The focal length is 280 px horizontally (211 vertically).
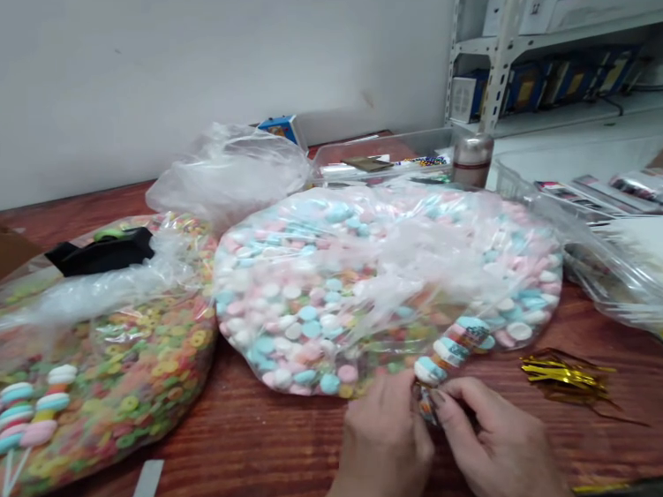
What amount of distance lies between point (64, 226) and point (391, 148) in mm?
1134

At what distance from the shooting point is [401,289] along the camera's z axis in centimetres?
33.3

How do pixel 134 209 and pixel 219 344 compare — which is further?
pixel 134 209

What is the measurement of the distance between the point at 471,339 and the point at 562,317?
0.223m

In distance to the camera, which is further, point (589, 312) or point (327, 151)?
point (327, 151)

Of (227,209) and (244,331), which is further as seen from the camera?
(227,209)

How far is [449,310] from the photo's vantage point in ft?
1.266

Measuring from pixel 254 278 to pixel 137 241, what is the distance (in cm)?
20.8

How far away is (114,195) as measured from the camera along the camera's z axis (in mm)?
1080

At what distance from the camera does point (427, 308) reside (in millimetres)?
394

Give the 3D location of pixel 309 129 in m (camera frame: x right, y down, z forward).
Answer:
(-0.082, -0.600, 1.010)

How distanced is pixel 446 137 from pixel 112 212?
3.737 feet

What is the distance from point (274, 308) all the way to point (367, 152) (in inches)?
28.44

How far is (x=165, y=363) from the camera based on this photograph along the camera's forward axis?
360 mm

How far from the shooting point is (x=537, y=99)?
872 mm

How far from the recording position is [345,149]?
886 millimetres

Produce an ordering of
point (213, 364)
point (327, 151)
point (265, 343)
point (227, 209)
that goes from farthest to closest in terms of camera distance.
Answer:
point (327, 151) → point (227, 209) → point (213, 364) → point (265, 343)

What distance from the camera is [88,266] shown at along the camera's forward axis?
1.471 ft

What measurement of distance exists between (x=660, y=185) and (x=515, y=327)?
0.457 meters

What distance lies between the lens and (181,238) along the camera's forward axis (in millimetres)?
467

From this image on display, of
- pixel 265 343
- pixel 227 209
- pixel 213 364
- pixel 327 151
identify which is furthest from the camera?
pixel 327 151

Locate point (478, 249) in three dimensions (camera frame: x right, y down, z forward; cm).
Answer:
(21.6, 0.1, 41.0)

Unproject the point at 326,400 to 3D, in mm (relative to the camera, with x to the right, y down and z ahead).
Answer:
(-6, 246, 360)
